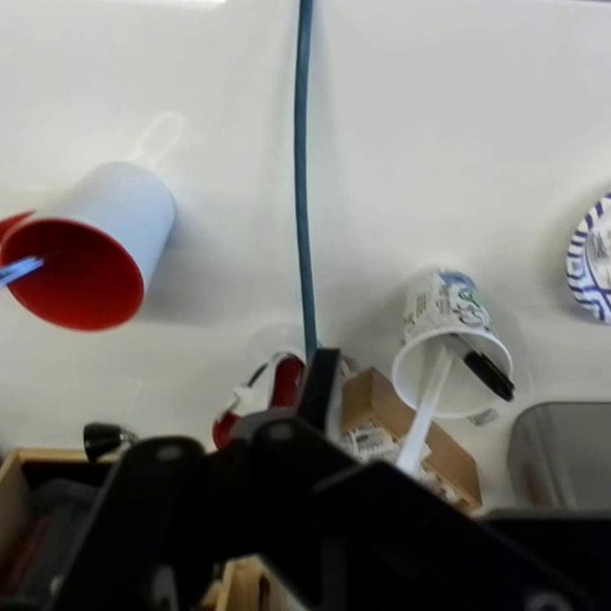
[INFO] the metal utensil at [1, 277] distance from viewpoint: 15.7 in
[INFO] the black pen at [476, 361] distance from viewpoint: 18.0 in
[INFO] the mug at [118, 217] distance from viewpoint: 16.1 in
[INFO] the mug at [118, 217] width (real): 3.5 in
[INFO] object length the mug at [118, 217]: 5.1 in
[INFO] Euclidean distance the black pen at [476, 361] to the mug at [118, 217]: 10.4 in
